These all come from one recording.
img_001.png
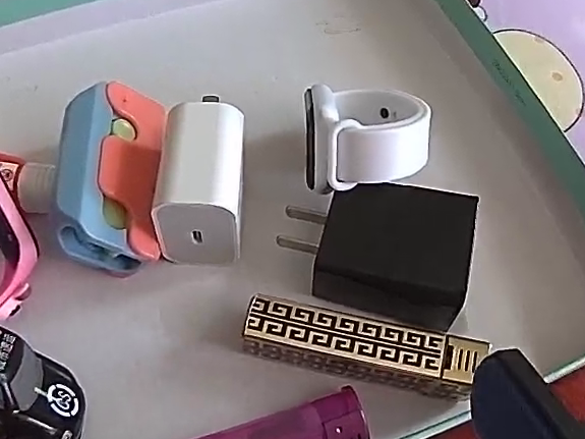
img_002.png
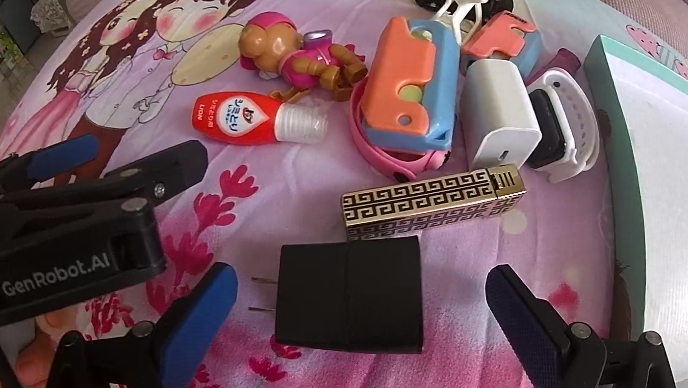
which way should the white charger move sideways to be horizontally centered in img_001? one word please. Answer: Right
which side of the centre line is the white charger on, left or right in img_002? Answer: Right
